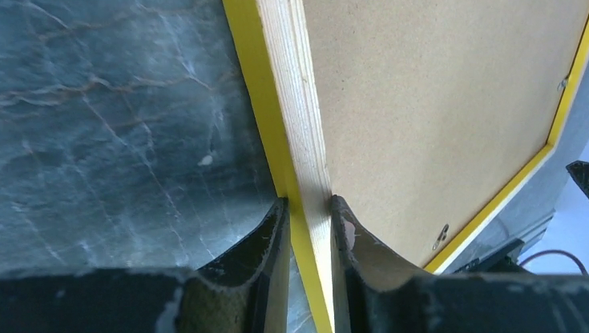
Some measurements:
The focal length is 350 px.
Ranking pixel (505, 156) and pixel (105, 176) by depth, the farther comes out as pixel (505, 156).
The distance from the camera to pixel (317, 51) comes out to 12.6cm.
Checking pixel (385, 190) against pixel (548, 196), the farther from the camera turns out to be pixel (548, 196).
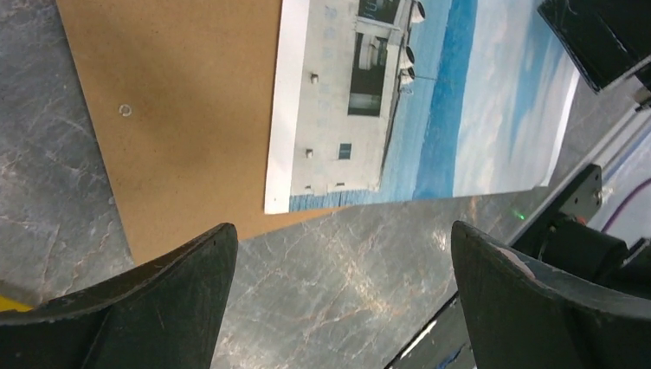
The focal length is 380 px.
Ranking pixel (424, 9) and pixel (101, 91) by depth, the farther comes out as pixel (424, 9).
The distance from the camera to pixel (273, 255) comes out to 22.0cm.
Checking pixel (68, 13) against pixel (183, 134), the farther from the camera turns out to be pixel (183, 134).
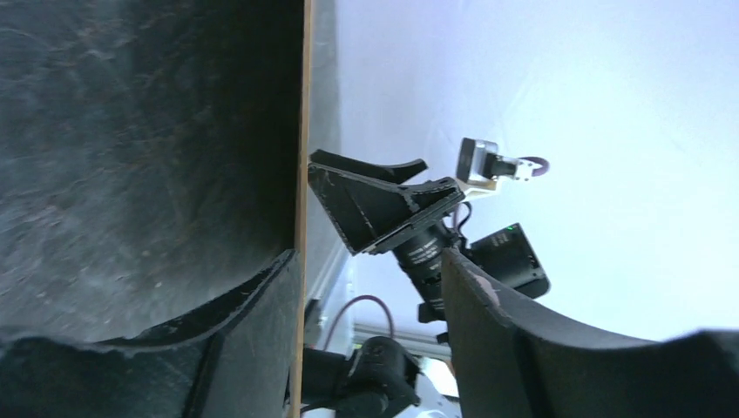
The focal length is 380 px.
Ranking pixel (262, 337) and pixel (288, 344) by depth, the farther comes out as pixel (288, 344).
The distance from the camera to pixel (568, 117) comes out to 54.0cm.
Checking pixel (288, 158) against pixel (722, 91), the farther from the camera turns out to be pixel (722, 91).
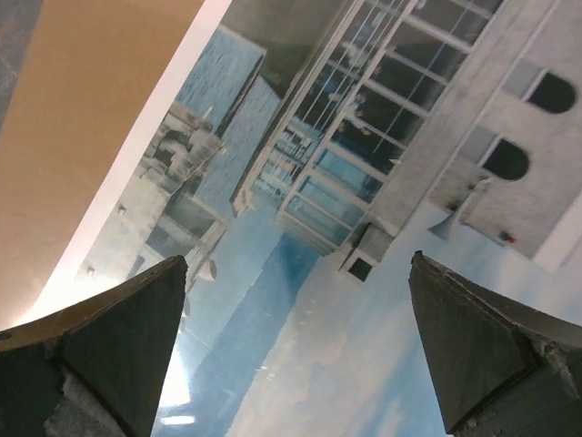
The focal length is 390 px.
The distance from the camera to pixel (437, 312) comes out to 11.8cm.
